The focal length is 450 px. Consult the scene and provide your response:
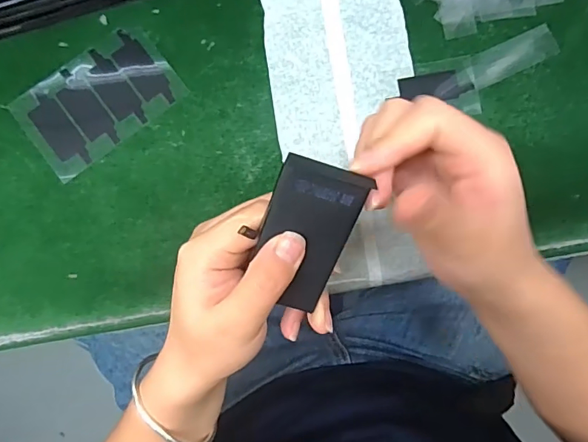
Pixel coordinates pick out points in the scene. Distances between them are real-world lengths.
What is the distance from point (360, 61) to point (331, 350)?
29.7cm

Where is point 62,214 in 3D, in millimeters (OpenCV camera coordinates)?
(-141, -4, 278)

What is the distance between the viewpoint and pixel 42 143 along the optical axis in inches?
11.08

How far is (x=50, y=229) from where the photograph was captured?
27.7 cm

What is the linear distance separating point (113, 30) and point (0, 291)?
0.17 meters

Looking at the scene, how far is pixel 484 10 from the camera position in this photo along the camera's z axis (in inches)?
11.58

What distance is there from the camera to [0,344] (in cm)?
27.3

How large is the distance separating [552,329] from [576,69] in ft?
0.55

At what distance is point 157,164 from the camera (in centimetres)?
28.2

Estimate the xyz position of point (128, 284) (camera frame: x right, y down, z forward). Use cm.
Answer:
(-10.1, 3.9, 27.8)

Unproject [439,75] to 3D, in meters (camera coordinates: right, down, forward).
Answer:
(0.094, -0.094, 0.293)

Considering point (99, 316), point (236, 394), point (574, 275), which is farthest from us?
point (574, 275)

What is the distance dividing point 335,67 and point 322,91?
18 mm

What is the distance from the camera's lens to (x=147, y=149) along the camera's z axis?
0.28 meters

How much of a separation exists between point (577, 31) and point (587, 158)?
0.271 ft

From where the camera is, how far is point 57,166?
0.917 feet

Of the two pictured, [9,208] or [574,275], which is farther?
[574,275]

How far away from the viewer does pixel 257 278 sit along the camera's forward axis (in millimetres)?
202

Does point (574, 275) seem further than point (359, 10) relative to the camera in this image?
Yes

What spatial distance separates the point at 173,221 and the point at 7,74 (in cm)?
13.9

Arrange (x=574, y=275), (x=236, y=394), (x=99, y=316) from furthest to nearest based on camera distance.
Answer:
(x=574, y=275) → (x=236, y=394) → (x=99, y=316)

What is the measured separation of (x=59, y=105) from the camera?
0.28 meters

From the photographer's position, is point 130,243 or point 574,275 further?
point 574,275
